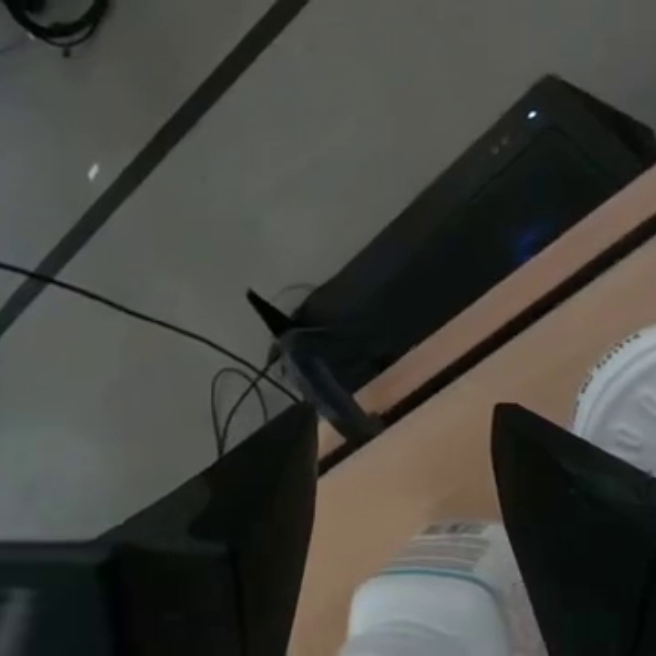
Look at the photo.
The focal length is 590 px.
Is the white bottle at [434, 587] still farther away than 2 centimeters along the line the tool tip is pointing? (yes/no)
No.
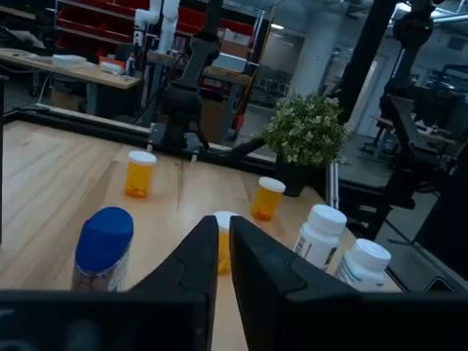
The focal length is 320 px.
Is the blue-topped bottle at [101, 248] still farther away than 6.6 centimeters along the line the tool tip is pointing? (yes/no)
Yes.
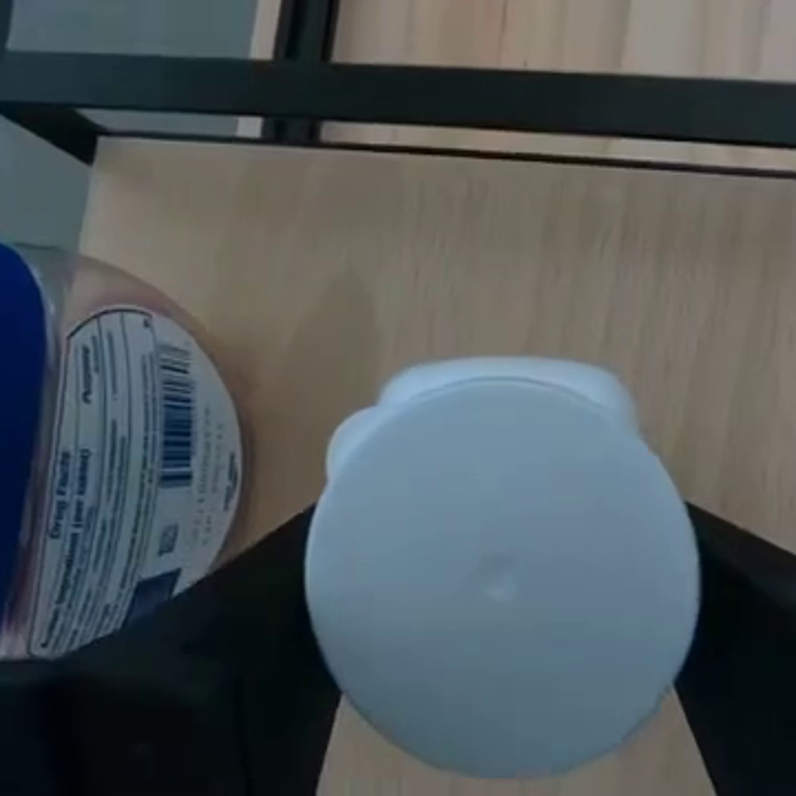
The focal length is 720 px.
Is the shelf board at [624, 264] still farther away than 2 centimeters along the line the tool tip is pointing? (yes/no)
Yes.
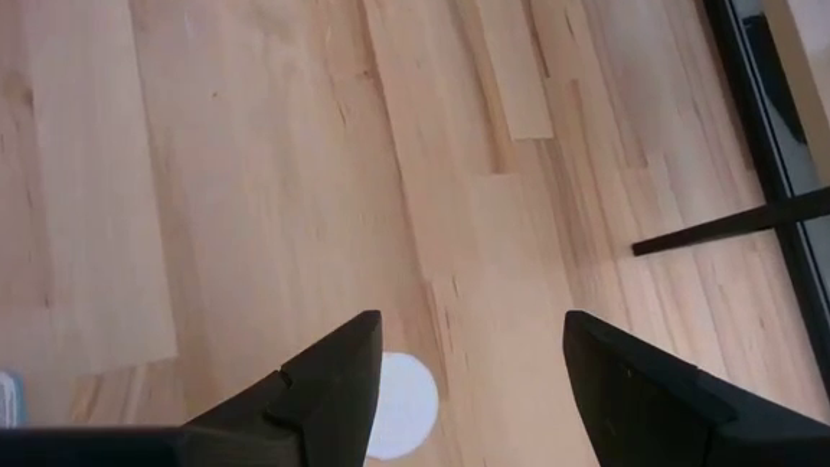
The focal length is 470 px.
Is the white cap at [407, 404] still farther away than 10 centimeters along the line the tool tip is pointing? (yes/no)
No.
